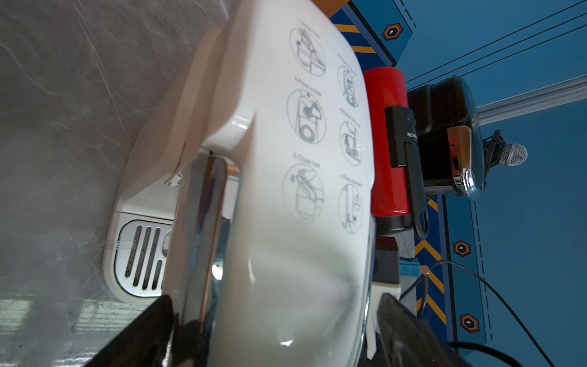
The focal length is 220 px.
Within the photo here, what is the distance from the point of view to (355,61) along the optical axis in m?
0.14

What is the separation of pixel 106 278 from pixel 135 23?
11.20 inches

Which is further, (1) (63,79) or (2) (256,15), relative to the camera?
(1) (63,79)

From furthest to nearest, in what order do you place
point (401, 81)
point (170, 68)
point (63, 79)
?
point (401, 81), point (170, 68), point (63, 79)

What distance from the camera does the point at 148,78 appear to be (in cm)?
26.7

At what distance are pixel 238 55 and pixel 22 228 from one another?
252 mm

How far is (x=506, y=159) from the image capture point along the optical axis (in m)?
0.55

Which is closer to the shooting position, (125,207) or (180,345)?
(180,345)

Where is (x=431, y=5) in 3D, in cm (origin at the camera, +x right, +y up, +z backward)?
(30.4, 36.9, -51.2)

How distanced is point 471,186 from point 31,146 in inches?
21.52

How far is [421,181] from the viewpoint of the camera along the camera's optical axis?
290 mm

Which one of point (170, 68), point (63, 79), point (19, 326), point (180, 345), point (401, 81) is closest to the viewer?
point (180, 345)

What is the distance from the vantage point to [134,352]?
0.06 m

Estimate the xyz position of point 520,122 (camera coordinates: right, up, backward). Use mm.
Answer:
(697, 176, -741)

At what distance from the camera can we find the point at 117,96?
0.24 meters

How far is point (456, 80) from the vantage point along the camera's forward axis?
0.40m

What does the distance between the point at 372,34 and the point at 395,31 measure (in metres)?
0.05

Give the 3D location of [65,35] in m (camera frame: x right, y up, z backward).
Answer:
(-0.241, 0.147, -0.215)

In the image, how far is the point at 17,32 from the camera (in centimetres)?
19.1

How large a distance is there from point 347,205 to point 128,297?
0.825 feet

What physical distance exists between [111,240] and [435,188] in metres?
0.47

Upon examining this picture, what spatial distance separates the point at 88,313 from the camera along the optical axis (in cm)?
20.3

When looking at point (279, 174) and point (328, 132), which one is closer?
point (279, 174)
